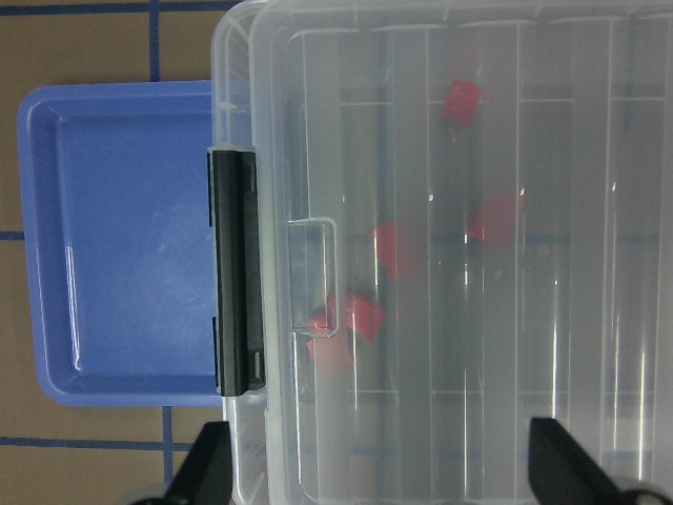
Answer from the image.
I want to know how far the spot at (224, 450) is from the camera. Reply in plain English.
In camera coordinates, the spot at (224, 450) has a depth of 5.4 inches.
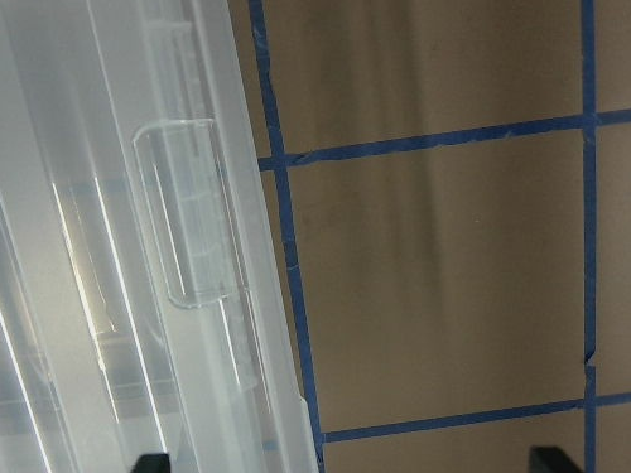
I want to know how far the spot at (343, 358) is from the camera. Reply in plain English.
In camera coordinates, the spot at (343, 358) has a depth of 19.2 inches.
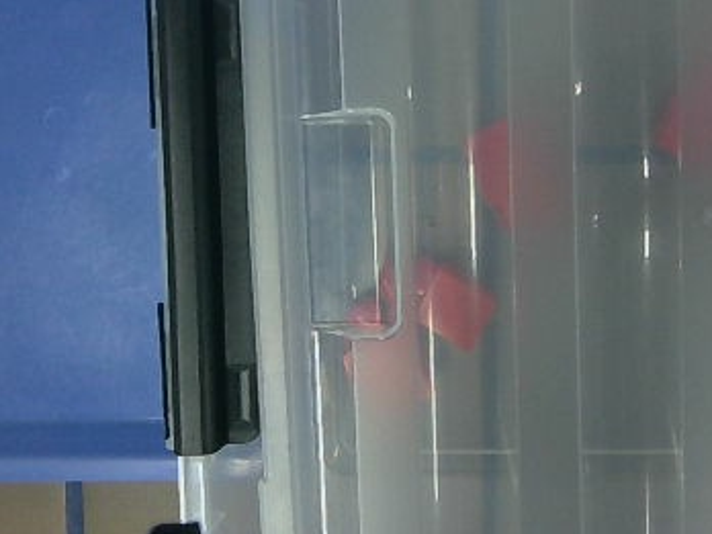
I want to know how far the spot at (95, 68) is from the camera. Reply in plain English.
In camera coordinates, the spot at (95, 68) has a depth of 20.6 inches.
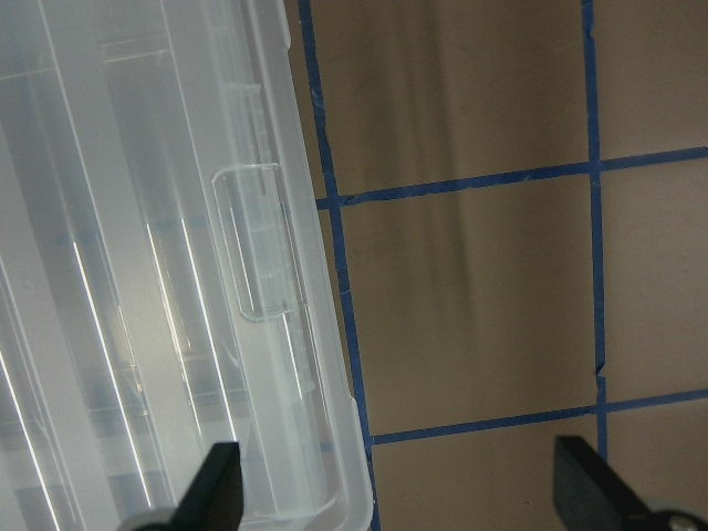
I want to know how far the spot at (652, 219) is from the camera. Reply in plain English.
In camera coordinates, the spot at (652, 219) has a depth of 18.7 inches.
